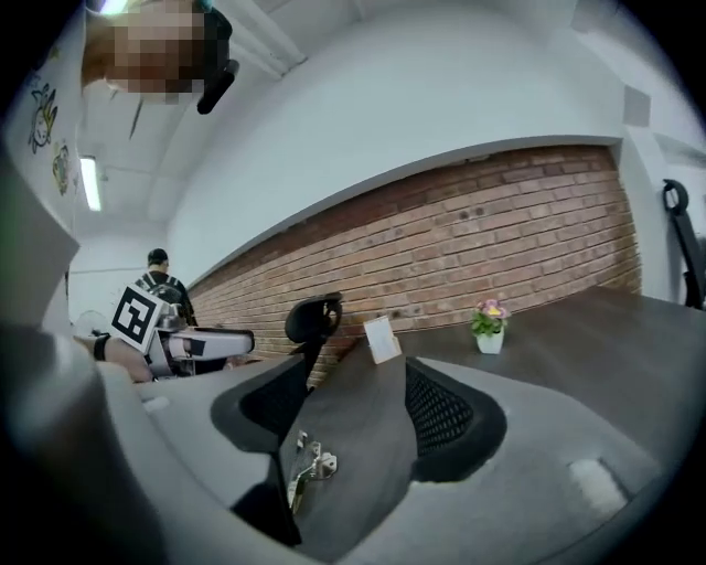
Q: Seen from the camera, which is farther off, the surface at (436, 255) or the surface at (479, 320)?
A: the surface at (436, 255)
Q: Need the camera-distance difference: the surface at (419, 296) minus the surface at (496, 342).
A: 34.6 centimetres
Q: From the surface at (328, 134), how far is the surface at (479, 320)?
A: 94.3 centimetres
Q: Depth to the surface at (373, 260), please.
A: 75.7 centimetres
